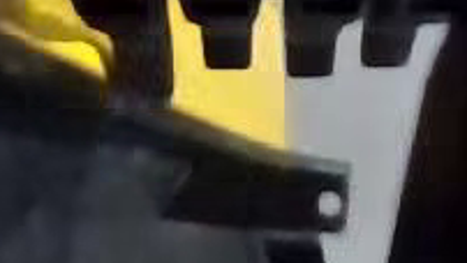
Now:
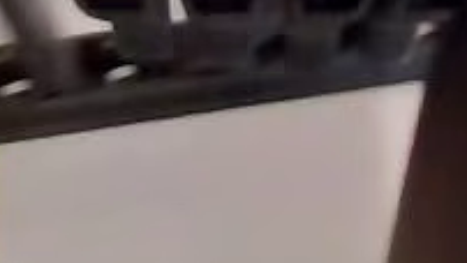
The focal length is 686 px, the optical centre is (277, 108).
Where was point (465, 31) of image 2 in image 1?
on the gripper
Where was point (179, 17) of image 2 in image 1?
on the gripper
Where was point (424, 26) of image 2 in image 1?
on the gripper
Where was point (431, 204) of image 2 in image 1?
on the gripper
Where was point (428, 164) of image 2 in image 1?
on the gripper
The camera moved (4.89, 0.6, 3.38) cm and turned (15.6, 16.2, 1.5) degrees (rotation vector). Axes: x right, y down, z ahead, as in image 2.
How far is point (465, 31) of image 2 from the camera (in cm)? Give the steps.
In image 1: it moves with the camera, so can't triangulate
Depth ≈ 6.5 cm
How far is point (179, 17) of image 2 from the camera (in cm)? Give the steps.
In image 1: it moves with the camera, so can't triangulate
Depth ≈ 8.9 cm
